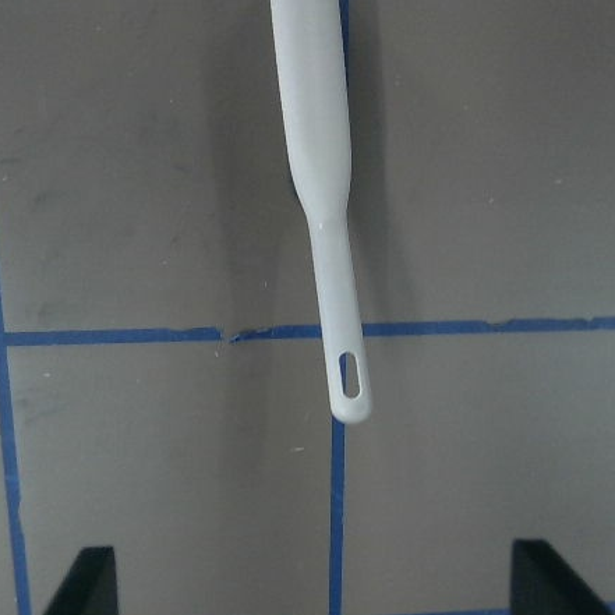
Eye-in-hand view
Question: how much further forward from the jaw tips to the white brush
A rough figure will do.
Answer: 0.23 meters.

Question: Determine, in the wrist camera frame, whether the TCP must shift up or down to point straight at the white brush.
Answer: Up.

